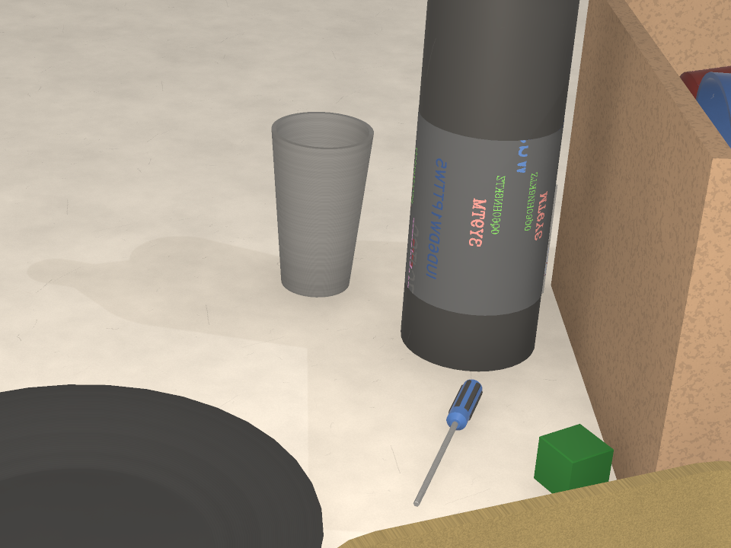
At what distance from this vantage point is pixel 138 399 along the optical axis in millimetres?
803

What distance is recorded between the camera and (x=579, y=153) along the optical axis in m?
0.930

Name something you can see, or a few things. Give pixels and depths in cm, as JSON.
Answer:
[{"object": "cube", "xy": [572, 460], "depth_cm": 76.2}, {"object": "cup", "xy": [319, 198], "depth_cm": 93.1}]

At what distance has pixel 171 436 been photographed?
0.786m

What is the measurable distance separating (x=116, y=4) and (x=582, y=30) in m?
0.507

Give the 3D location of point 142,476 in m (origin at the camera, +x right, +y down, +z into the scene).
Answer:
(-0.119, 0.108, 0.768)

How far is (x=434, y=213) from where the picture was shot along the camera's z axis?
33.91 inches

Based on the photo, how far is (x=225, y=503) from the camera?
74.4 centimetres

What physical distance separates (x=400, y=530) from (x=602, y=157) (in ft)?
1.086

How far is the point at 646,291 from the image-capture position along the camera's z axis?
29.54 inches

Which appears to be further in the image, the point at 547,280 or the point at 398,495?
the point at 547,280

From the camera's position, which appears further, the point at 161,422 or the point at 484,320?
the point at 484,320

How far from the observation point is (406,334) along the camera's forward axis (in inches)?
36.11

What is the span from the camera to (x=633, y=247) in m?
0.779

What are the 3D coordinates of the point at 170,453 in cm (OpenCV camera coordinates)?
(-10.6, 9.7, 77.8)

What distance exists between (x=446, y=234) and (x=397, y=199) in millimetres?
269

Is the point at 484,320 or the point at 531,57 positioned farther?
the point at 484,320

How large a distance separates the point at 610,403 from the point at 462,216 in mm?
140
